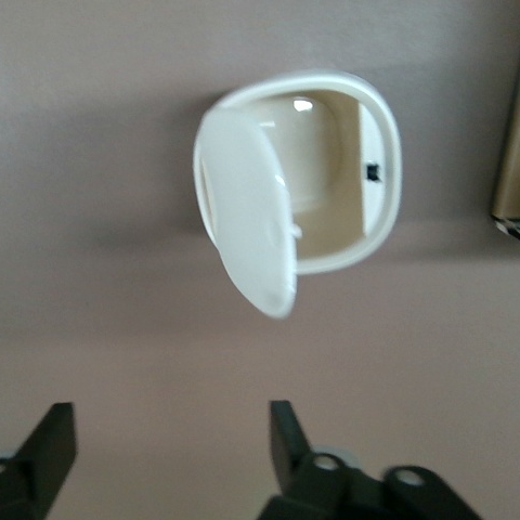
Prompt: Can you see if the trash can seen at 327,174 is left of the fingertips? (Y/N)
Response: N

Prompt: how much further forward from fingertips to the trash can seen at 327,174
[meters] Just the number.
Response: 0.254

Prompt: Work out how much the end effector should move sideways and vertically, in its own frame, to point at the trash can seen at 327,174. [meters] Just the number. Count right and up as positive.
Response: [0.127, 0.103]

